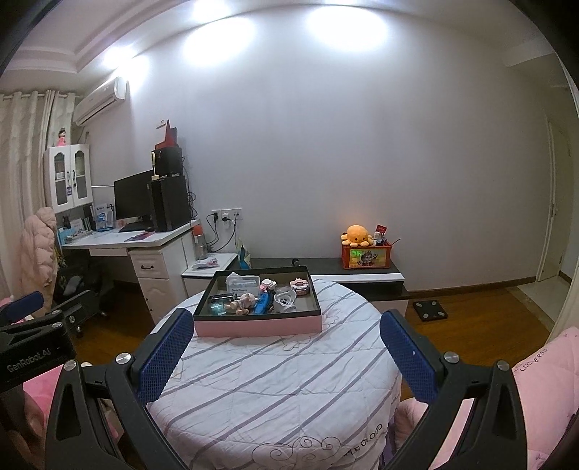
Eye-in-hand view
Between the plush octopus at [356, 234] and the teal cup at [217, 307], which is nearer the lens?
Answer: The teal cup
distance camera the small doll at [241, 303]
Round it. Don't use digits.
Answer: Fifty-two centimetres
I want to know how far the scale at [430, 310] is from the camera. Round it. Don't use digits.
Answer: One hundred forty-six centimetres
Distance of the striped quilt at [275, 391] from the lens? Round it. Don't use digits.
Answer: Thirty-two centimetres
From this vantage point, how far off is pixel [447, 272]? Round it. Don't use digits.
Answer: One hundred fifty-six centimetres
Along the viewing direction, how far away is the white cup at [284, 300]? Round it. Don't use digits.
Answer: Fifty-three centimetres
